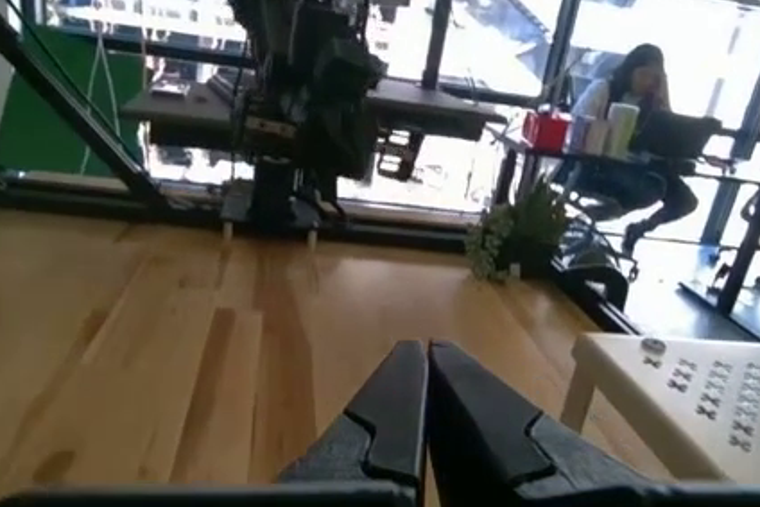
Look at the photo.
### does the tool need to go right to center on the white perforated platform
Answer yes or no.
yes

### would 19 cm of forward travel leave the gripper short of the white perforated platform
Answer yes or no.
no

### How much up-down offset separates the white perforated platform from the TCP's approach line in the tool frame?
down: 6.6 cm

